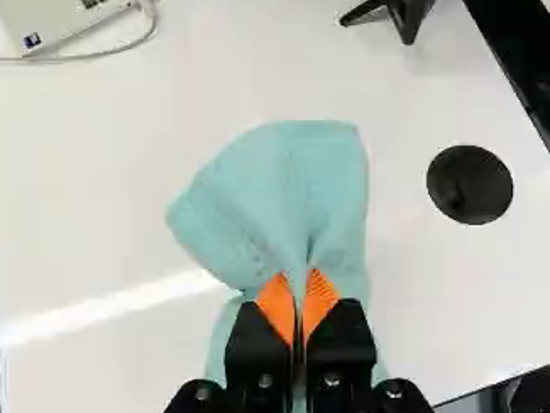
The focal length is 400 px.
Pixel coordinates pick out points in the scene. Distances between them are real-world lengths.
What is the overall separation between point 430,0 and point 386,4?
0.078 m

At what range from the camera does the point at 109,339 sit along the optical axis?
39.1 centimetres

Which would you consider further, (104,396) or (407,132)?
(407,132)

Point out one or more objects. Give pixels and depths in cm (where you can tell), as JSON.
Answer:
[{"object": "table", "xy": [109, 183], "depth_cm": 44.6}, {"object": "towel", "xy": [290, 193]}, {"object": "black disc", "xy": [473, 183], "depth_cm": 41.6}]

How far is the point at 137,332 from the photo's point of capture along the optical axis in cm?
39.2

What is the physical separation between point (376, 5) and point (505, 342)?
0.390 meters

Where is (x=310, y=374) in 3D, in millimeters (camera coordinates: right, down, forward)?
(12, 56, 132)

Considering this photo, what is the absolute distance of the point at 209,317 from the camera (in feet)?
1.289

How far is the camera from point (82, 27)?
0.508m

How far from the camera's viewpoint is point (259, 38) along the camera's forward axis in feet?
1.640

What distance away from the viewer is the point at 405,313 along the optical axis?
380 mm

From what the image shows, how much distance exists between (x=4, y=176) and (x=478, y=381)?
20.64 inches

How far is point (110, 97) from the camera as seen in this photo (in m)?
0.483

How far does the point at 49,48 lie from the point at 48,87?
54mm

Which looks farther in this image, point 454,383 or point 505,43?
point 505,43

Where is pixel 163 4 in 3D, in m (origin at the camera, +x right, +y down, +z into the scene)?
(-0.140, -0.255, 0.526)

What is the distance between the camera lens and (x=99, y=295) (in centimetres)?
40.6
